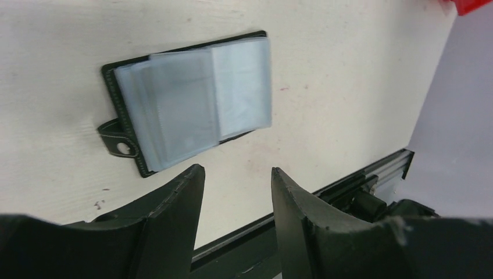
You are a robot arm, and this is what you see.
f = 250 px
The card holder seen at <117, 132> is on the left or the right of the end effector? left
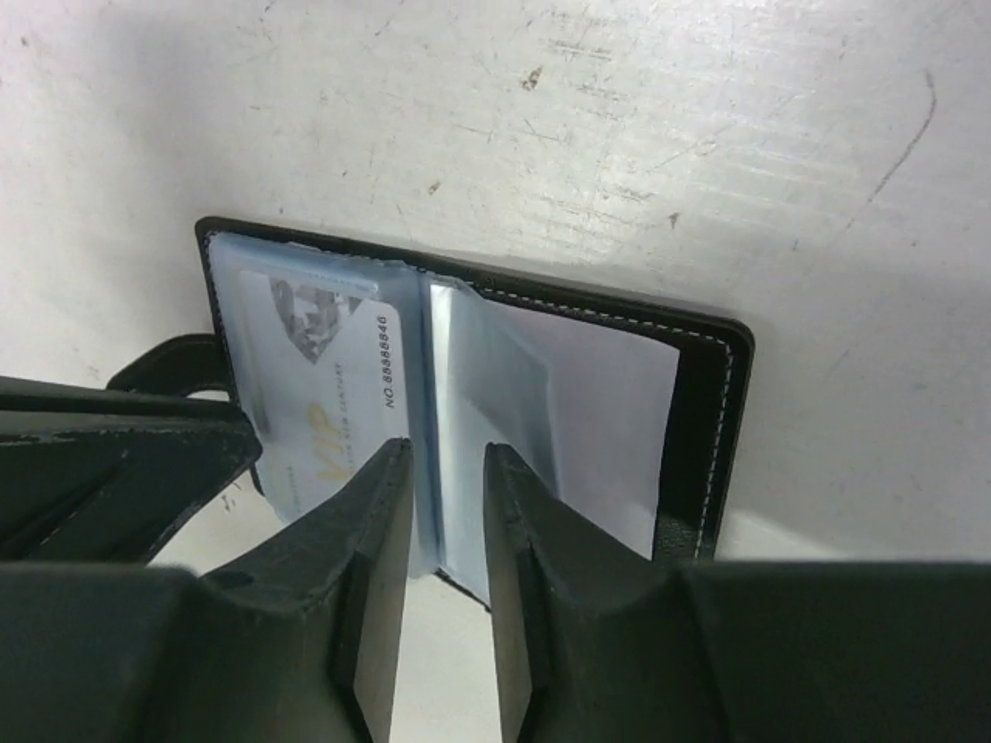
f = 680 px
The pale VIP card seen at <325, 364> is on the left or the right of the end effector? left
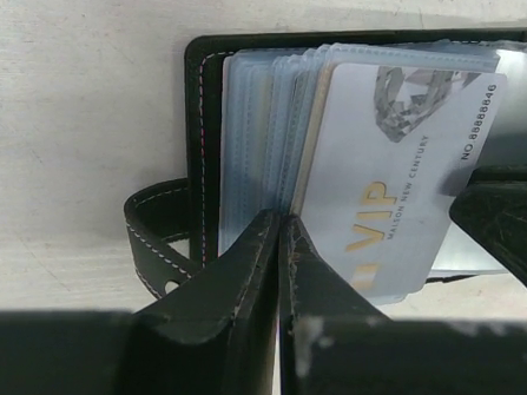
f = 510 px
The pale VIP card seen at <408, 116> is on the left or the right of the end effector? right
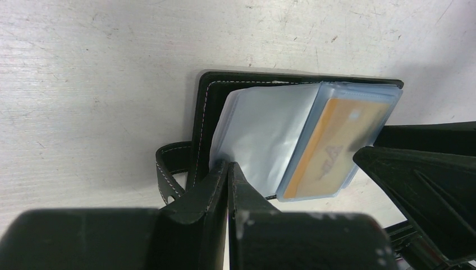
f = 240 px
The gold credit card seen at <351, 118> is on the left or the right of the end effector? right
